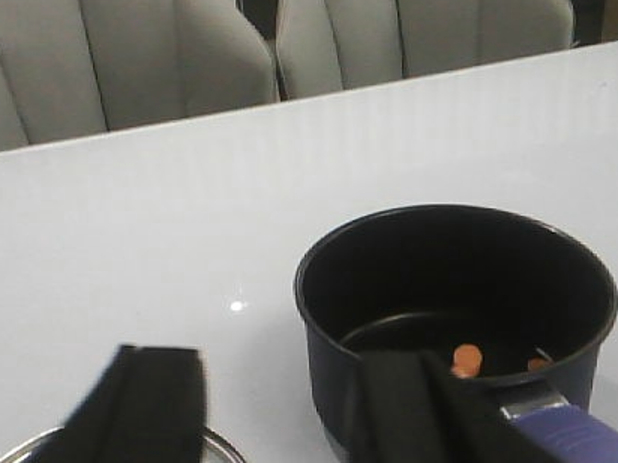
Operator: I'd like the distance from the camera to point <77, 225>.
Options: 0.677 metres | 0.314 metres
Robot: 0.677 metres
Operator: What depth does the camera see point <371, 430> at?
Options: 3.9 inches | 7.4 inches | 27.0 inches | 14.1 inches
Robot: 3.9 inches
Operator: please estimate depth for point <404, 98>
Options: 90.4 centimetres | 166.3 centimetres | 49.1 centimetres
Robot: 90.4 centimetres
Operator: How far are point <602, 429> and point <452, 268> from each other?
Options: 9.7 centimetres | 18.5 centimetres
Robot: 18.5 centimetres
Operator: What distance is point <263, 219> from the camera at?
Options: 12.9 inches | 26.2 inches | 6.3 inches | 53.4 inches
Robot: 26.2 inches
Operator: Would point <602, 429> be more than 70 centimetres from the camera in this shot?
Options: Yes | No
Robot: No
